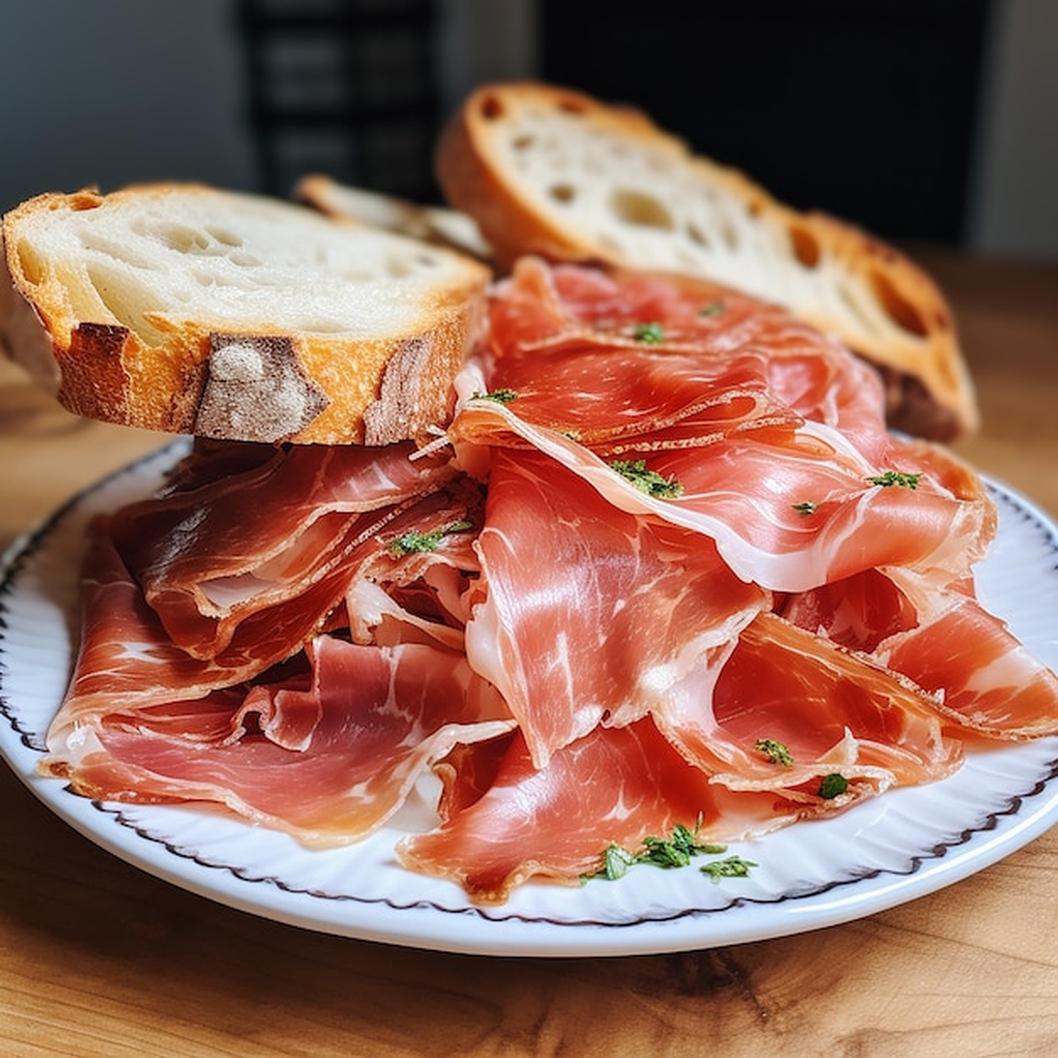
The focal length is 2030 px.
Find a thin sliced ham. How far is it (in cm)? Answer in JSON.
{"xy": [308, 744], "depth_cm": 43.8}
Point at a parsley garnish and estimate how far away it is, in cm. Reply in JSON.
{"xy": [670, 856], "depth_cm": 39.5}
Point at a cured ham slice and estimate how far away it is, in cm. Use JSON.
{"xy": [778, 502], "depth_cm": 44.0}
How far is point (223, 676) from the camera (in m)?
0.449
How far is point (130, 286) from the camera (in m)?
0.468
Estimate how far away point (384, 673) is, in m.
0.443
